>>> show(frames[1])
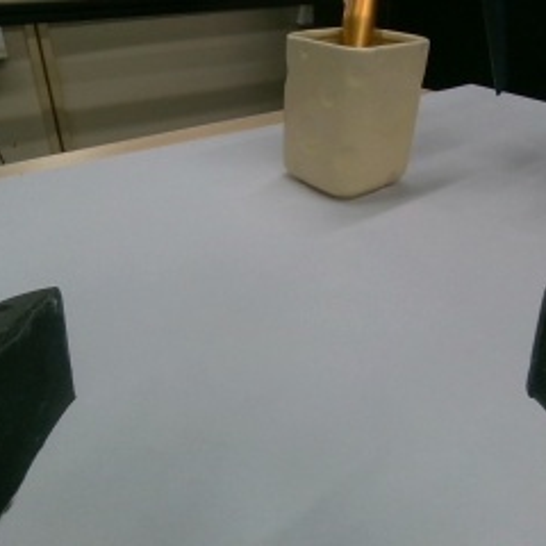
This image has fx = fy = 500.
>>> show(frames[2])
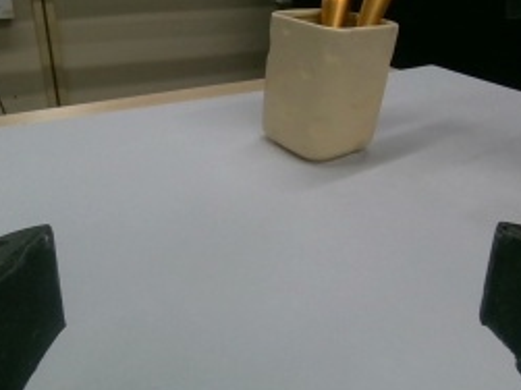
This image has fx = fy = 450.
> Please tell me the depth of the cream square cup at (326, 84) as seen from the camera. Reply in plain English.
The camera is separated from the cream square cup at (326, 84) by 34 centimetres.
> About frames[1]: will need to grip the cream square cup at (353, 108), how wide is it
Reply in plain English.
Measured across, the cream square cup at (353, 108) comes to 10 centimetres.
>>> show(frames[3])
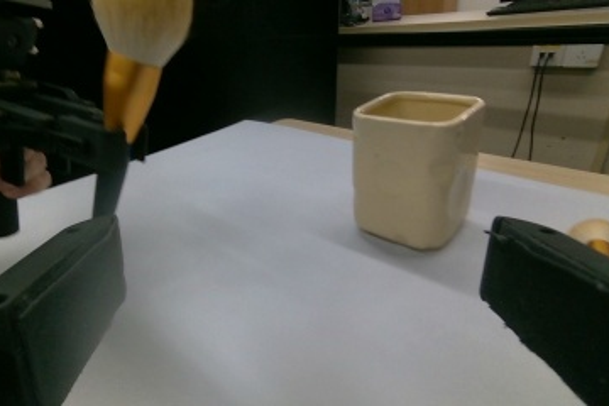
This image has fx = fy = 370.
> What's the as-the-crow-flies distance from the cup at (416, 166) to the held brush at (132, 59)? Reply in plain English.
The distance from the cup at (416, 166) to the held brush at (132, 59) is 20 centimetres.
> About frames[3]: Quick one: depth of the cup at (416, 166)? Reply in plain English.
The camera is separated from the cup at (416, 166) by 26 centimetres.
